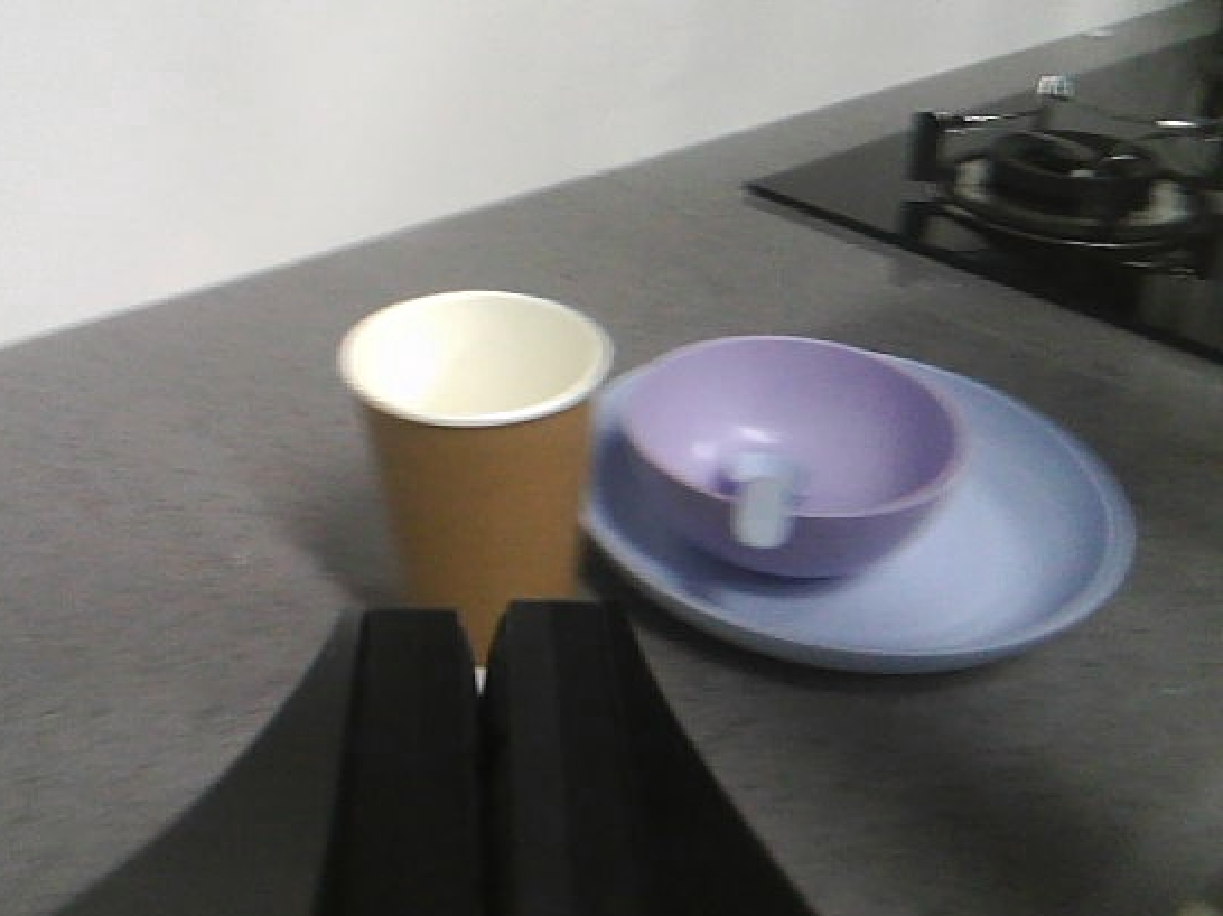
[request] How wide does the bowl measure?
[reply] 12.8 cm
[request] Can you tell me which is farther away, the plate or the black gas hob?
[reply] The black gas hob
[request] Okay, the bowl versus the cup: which one's closer to the camera?
[reply] The cup
